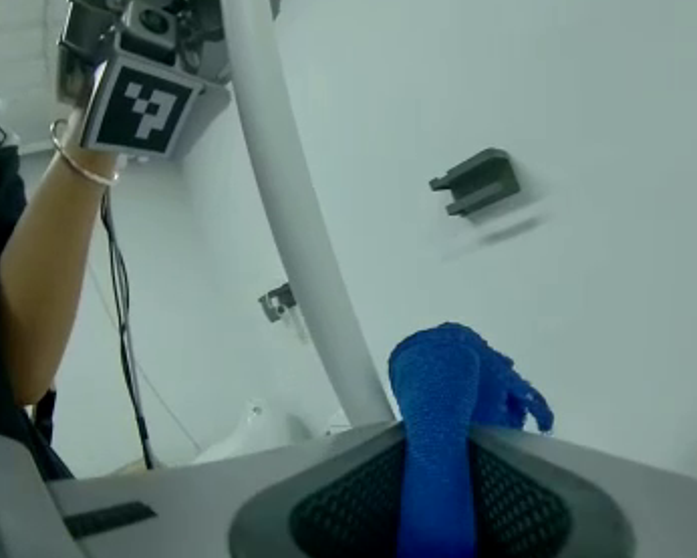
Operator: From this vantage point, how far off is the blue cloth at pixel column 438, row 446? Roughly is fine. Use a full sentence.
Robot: The distance between the lens and the blue cloth at pixel column 438, row 446 is 0.09 meters.
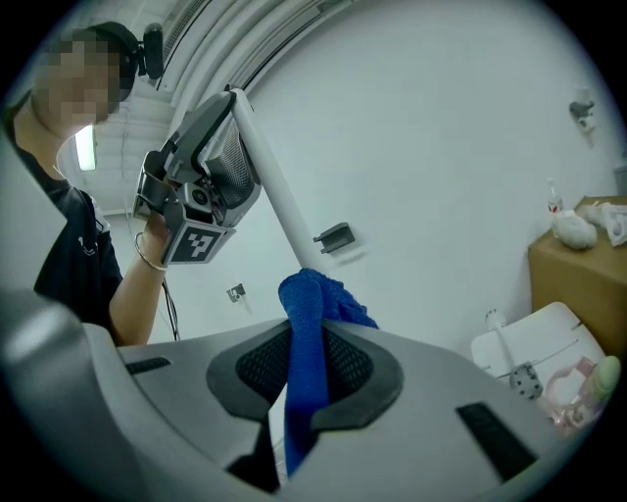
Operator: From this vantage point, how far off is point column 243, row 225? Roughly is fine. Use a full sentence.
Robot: The distance between the lens and point column 243, row 225 is 1.17 meters.
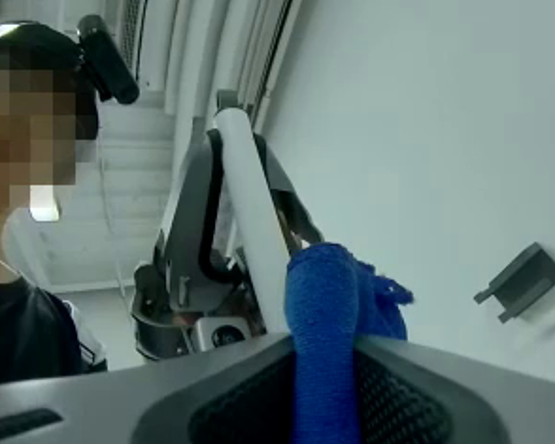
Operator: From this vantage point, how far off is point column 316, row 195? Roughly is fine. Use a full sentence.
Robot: The distance between the lens and point column 316, row 195 is 1.32 meters.
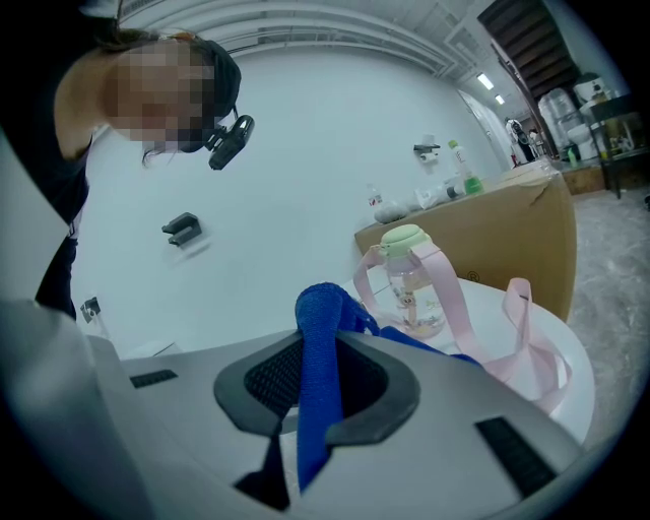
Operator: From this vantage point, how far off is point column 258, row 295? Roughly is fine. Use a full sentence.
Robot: The distance between the lens and point column 258, row 295 is 0.74 meters.
